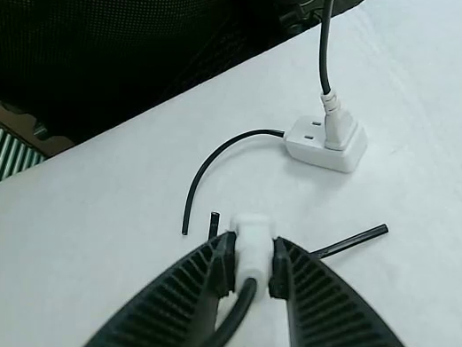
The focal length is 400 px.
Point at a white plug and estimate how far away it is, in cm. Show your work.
Pixel: (250, 229)
Endpoints: (236, 257), (272, 257)
Span in pixels = 272 - 236 = 36 px
True span ≈ 1.2 cm
Depth = focal length · true span / span in pixels = 400 · 1.2 / 36 = 13.3 cm
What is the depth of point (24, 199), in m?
0.41
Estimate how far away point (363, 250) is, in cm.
23.0
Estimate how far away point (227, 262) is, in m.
0.13
